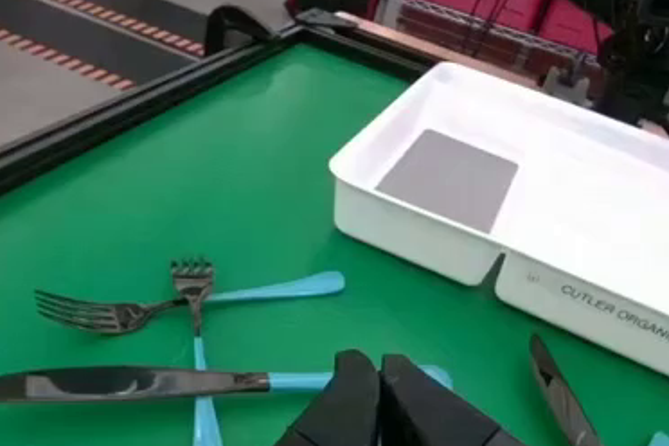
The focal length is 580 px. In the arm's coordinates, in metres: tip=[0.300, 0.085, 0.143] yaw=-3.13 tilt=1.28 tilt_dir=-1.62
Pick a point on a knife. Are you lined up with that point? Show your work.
Knife: at (110, 383)
Where the gripper would land if lowered vertically: below the picture
Offset right in the picture ~ -0.082 m
Offset up in the picture ~ 0.099 m
Picture right, in the arm's axes = (cos(yaw), sin(yaw)) = (cos(-3.13), sin(-3.13)) = (-1.000, -0.012)
Picture up, in the arm's axes = (-sin(yaw), cos(yaw)) = (0.012, -1.000)
Move = offset right * picture right + offset up * picture up = -0.082 * (-1.000, -0.012) + 0.099 * (0.012, -1.000) = (0.083, -0.098) m
Target = tip + move = (0.300, 0.085) + (0.083, -0.098) = (0.383, -0.013) m
Distance to move = sqrt(0.083**2 + (-0.098)**2) = 0.128 m
Lined up (within 0.02 m)? 0.128 >= 0.02, so no
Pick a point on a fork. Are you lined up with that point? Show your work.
Fork: at (117, 308)
Where the gripper would land if lowered vertically: below the picture
Offset right in the picture ~ -0.095 m
Offset up in the picture ~ 0.158 m
Picture right, in the arm's axes = (cos(yaw), sin(yaw)) = (cos(-3.13), sin(-3.13)) = (-1.000, -0.012)
Picture up, in the arm's axes = (-sin(yaw), cos(yaw)) = (0.012, -1.000)
Move = offset right * picture right + offset up * picture up = -0.095 * (-1.000, -0.012) + 0.158 * (0.012, -1.000) = (0.097, -0.157) m
Target = tip + move = (0.300, 0.085) + (0.097, -0.157) = (0.397, -0.072) m
Distance to move = sqrt(0.097**2 + (-0.157)**2) = 0.185 m
Lined up (within 0.02 m)? 0.185 >= 0.02, so no
